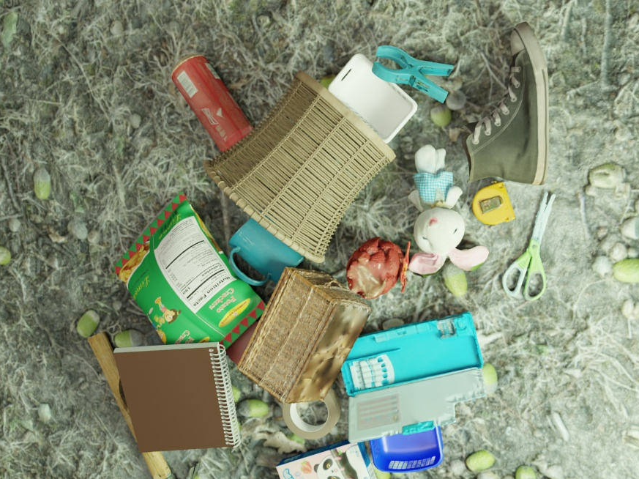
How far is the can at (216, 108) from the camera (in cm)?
109.0
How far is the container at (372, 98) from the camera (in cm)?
104.9
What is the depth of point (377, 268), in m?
0.99
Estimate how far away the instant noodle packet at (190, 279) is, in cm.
111.2
